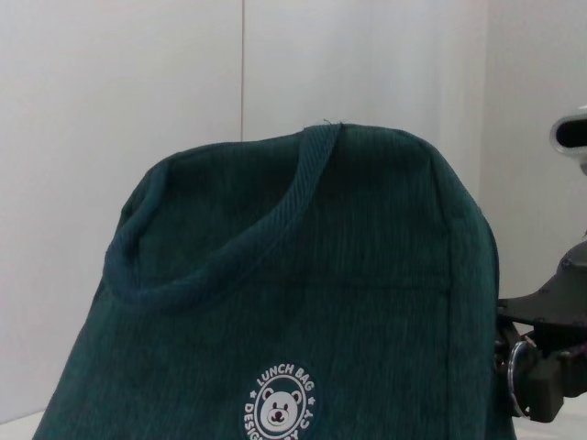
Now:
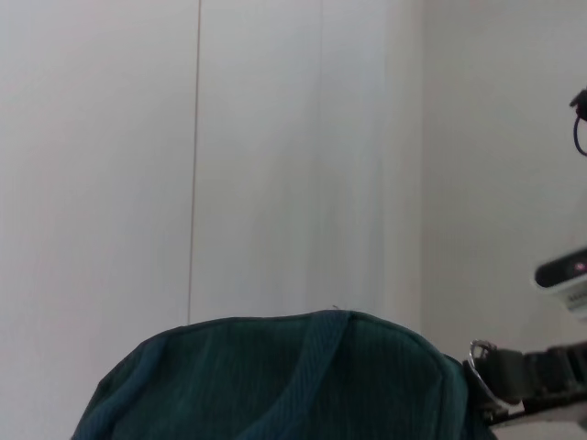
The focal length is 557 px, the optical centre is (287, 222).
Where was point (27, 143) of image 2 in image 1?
[90, 24]
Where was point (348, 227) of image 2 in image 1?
[403, 122]
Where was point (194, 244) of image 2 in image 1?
[247, 128]
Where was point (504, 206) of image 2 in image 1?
[573, 101]
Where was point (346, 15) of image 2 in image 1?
out of view
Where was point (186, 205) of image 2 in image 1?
[238, 90]
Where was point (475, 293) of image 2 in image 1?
[537, 193]
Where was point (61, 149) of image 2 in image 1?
[121, 31]
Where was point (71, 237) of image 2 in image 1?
[135, 114]
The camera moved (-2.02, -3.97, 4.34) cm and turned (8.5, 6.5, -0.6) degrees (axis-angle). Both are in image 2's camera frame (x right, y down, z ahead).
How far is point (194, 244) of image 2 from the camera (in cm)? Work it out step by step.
Same point in image 1: (247, 128)
Lens distortion: small
With the camera's turn undone = (247, 128) rotated by (-8.5, -6.5, 0.6) degrees = (184, 210)
Parallax in y = 210 − 244 = -34 px
Pixels from centre = 210 − 222 = -12 px
Depth = (focal length × move down − pixels from centre × move ahead) ÷ parallax = (557 × (-3.97) − (-12) × 4.34) ÷ (-34) = (-2211.29 − (-52.08)) ÷ (-34) = -2159.21 ÷ (-34) = 63.5 cm
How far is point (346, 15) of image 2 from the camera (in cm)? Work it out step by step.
Same point in image 1: out of view, so can't triangulate
Depth by eye ≈ 109.9 cm
